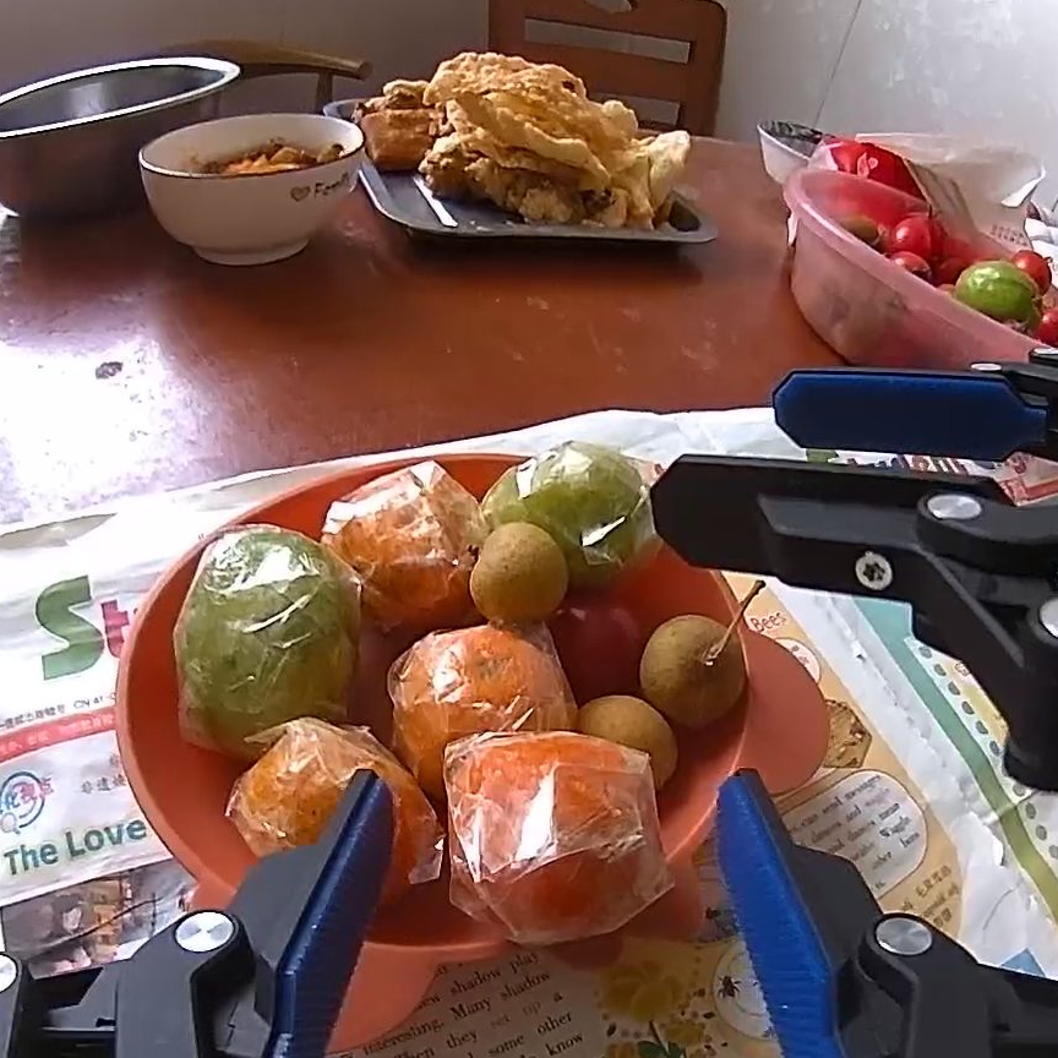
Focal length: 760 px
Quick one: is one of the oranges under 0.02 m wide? no
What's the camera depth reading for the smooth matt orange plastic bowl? approx. 0.152 m
